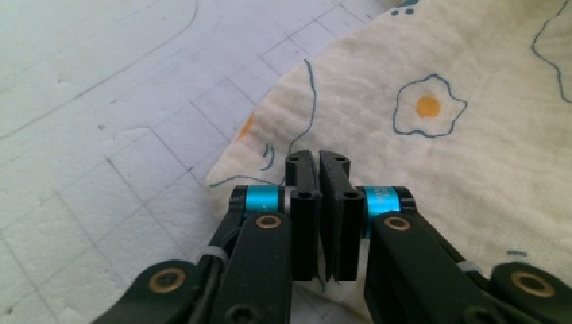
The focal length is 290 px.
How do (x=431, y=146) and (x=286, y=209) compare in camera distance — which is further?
(x=431, y=146)

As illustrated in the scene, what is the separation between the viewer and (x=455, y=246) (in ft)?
0.312

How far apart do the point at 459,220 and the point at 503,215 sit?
0.016m

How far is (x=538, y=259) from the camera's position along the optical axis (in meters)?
0.093

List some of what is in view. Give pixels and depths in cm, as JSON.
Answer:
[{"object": "cloth", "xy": [437, 149], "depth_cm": 11.0}]

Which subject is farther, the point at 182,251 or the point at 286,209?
the point at 182,251

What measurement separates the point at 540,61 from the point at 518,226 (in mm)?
103

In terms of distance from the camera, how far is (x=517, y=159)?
0.112m

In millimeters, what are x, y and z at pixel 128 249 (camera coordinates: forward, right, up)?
(99, -54, -30)

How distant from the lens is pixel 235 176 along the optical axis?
0.337ft

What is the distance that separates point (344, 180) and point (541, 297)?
0.046 m

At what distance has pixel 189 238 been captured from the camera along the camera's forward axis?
10.3cm

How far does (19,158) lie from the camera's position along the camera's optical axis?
10.7cm

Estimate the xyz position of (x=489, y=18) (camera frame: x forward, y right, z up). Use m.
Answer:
(0.153, 0.107, 0.076)

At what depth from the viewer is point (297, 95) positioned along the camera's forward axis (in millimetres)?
110

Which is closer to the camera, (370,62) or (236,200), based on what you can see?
(236,200)

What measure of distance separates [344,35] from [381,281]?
0.116 meters

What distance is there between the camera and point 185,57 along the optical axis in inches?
5.25
